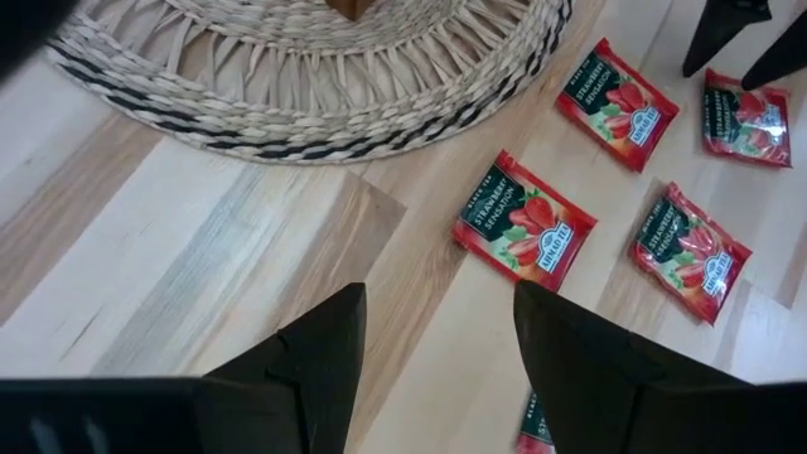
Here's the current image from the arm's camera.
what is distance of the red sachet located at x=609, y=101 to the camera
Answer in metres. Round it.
0.27 metres

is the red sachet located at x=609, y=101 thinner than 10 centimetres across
yep

